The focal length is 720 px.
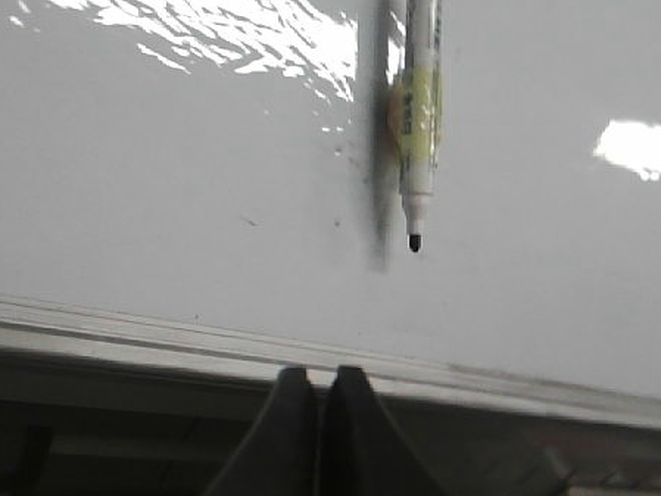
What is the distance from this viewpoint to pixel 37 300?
25.5cm

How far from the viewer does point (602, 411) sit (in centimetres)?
38.8

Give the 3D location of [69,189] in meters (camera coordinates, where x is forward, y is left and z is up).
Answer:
(0.261, 0.094, 0.021)

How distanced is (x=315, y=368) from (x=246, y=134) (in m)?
0.102

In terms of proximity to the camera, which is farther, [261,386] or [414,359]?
[414,359]

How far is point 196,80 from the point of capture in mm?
287

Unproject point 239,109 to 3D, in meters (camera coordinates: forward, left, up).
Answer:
(0.295, 0.038, 0.057)

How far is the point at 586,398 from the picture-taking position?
38.5 cm

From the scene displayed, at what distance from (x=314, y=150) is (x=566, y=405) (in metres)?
0.186

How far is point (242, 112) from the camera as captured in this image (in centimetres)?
29.6

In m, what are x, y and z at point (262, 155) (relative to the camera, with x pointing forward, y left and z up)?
(0.300, 0.028, 0.039)

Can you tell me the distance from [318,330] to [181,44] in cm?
13.0

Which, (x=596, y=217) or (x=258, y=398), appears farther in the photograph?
(x=596, y=217)

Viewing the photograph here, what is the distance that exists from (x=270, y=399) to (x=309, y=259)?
20.9cm

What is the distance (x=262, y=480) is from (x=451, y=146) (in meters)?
0.288

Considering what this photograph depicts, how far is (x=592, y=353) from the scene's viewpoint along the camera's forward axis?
15.40 inches

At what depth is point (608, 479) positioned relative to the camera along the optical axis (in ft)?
1.883

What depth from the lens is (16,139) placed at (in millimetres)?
253

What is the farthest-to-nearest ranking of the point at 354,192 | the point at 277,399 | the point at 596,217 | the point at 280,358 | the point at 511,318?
the point at 596,217 → the point at 511,318 → the point at 354,192 → the point at 280,358 → the point at 277,399

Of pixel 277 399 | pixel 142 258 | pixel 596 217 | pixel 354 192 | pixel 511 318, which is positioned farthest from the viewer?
pixel 596 217

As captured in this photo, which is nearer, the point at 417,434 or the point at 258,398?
the point at 258,398

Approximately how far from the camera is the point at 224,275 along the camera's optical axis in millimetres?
289

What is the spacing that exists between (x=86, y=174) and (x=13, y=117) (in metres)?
0.031
